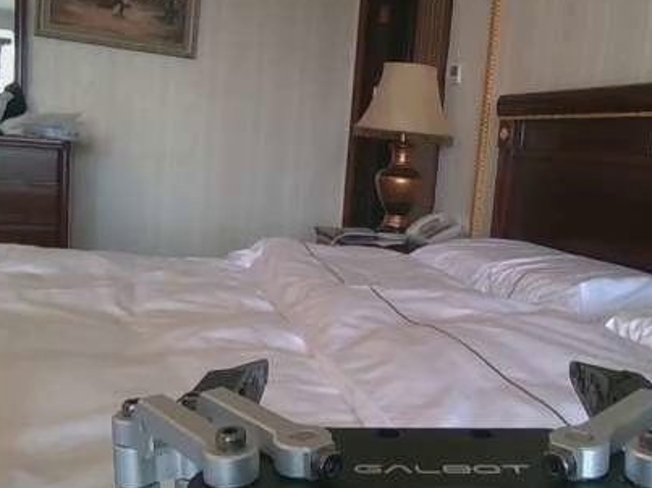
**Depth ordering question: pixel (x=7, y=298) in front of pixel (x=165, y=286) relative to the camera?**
Yes.

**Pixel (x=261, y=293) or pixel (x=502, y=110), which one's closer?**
Pixel (x=261, y=293).

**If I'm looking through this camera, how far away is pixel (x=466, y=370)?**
0.81 meters.

